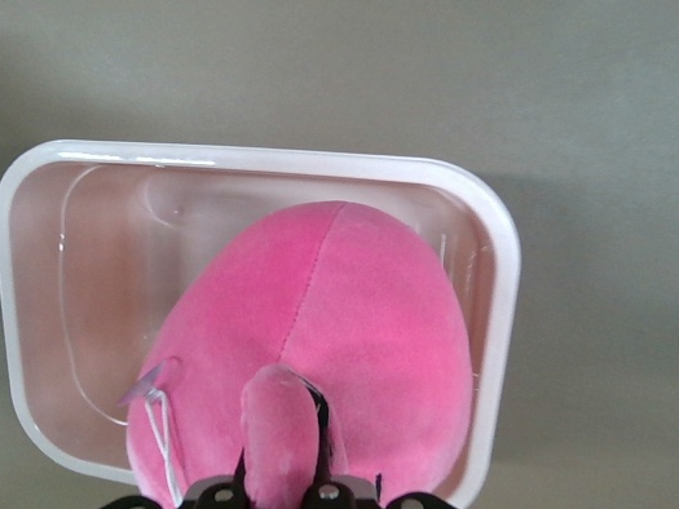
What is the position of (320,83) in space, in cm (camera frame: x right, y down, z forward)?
(-1.6, -13.8, 40.7)

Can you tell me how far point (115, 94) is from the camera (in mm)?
437

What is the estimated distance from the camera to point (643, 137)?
37.8 centimetres

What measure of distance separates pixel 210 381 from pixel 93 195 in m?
0.281

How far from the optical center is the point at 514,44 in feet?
1.244

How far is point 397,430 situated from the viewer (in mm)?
168

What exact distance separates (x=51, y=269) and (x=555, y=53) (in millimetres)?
403

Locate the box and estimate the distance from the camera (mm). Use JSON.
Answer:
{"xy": [22, 229], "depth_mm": 329}

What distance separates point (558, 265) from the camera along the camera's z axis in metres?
0.406

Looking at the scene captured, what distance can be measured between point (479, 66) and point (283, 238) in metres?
0.259

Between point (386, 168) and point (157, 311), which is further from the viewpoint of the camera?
point (157, 311)

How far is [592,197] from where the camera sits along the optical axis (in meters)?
0.392

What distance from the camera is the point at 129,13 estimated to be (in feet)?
1.380

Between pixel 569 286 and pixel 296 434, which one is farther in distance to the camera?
pixel 569 286

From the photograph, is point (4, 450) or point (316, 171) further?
point (4, 450)

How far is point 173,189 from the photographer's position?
1.439 ft

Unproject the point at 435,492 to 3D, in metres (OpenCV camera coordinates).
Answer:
(0.059, 0.149, 0.308)

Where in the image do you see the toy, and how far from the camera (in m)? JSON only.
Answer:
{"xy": [344, 308], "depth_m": 0.182}

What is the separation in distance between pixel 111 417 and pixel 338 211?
29.4cm
